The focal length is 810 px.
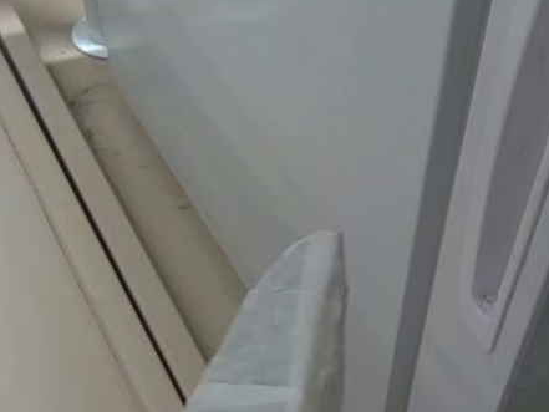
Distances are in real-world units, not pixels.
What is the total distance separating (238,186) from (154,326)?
9.7cm

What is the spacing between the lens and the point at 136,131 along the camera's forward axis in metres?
0.568

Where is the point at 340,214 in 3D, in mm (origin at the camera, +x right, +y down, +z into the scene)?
(24, 3, 288)

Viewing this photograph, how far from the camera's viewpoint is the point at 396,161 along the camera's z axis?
23.8 cm

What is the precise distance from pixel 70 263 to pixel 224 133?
15.0cm

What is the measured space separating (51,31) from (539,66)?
532mm

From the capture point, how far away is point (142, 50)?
1.602 feet

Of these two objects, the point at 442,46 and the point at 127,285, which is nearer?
the point at 442,46

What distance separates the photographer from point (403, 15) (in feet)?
0.688

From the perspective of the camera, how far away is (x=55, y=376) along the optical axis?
44.6cm

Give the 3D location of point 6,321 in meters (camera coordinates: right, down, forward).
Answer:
(-0.141, 0.064, 0.474)

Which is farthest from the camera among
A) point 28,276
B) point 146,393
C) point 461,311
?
point 28,276

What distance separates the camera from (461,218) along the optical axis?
22.6 cm

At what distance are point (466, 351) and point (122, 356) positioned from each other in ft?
0.743

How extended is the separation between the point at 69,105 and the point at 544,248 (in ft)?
1.494

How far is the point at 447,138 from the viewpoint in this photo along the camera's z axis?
216mm

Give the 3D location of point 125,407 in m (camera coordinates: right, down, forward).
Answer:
(-0.074, 0.103, 0.429)

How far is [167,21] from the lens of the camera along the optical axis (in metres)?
0.418

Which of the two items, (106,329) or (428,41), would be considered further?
(106,329)

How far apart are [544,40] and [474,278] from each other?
0.255ft

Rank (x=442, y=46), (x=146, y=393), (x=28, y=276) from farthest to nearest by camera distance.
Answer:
(x=28, y=276), (x=146, y=393), (x=442, y=46)

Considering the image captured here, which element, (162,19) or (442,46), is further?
(162,19)

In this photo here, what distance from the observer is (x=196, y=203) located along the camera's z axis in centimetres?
50.2
